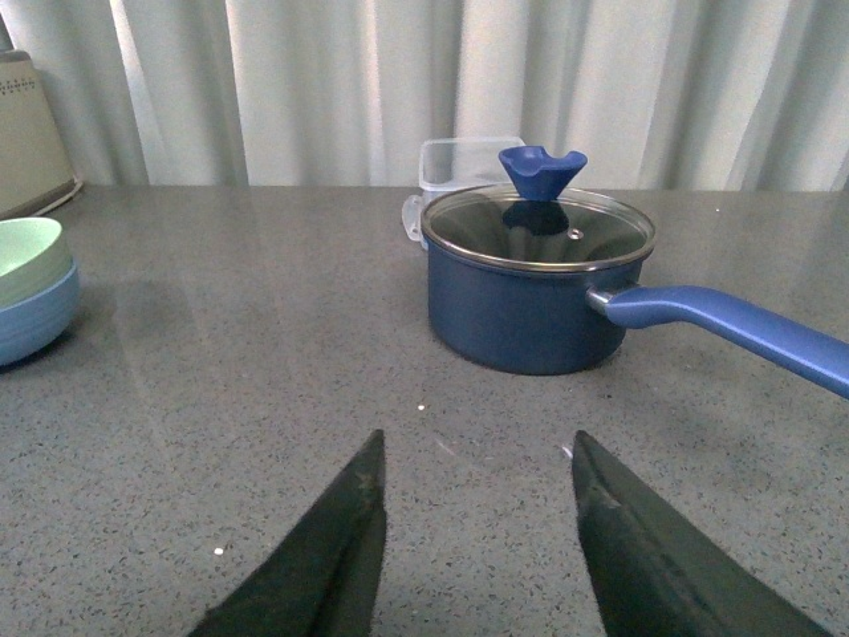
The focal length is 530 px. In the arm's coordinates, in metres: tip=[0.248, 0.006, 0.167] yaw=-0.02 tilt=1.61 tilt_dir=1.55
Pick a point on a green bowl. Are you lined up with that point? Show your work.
Green bowl: pixel (36, 259)
Where the gripper would land if lowered vertically: below the image
Gap right in the image: about -0.275 m
Gap up in the image: about 0.259 m
Image right, in the arm's axes = (cos(yaw), sin(yaw)) = (cos(-0.02), sin(-0.02)) = (1.000, -0.020)
Image up, in the arm's axes = (-sin(yaw), cos(yaw)) = (0.020, 1.000)
Move = gap right * image right + gap up * image up = -0.275 * (1.000, -0.020) + 0.259 * (0.020, 1.000) = (-0.270, 0.265) m
Target = tip + move = (0.248, 0.006) + (-0.270, 0.265) = (-0.022, 0.271) m
Length of the move = sqrt((-0.270)^2 + 0.265^2) = 0.378 m
Lined up (within 0.02 m)? 0.378 >= 0.02, so no
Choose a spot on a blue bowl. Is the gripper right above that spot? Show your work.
Blue bowl: pixel (36, 319)
Where the gripper would land if lowered vertically: below the image
Gap right in the image: about -0.278 m
Gap up in the image: about 0.242 m
Image right, in the arm's axes = (cos(yaw), sin(yaw)) = (cos(-0.02), sin(-0.02)) = (1.000, -0.020)
Image up, in the arm's axes = (-sin(yaw), cos(yaw)) = (0.020, 1.000)
Move = gap right * image right + gap up * image up = -0.278 * (1.000, -0.020) + 0.242 * (0.020, 1.000) = (-0.273, 0.248) m
Target = tip + move = (0.248, 0.006) + (-0.273, 0.248) = (-0.025, 0.254) m
Length of the move = sqrt((-0.273)^2 + 0.248^2) = 0.369 m
Lined up (within 0.02 m)? 0.369 >= 0.02, so no
